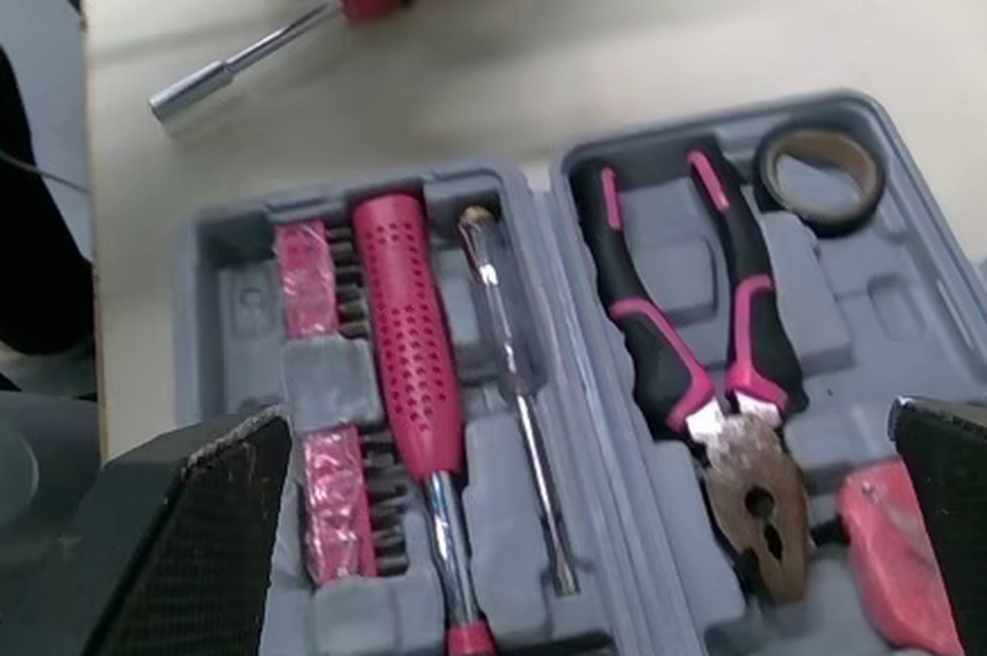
need width of the pink dotted handle seen at (390, 234)
(Unit: inches)
0.9 inches.
Report the depth value at the pink dotted handle seen at (390, 234). (Unit: inches)
11.4 inches.
So how far away from us is the tool case seen at (888, 313) in this picture, in inches?
10.9 inches.
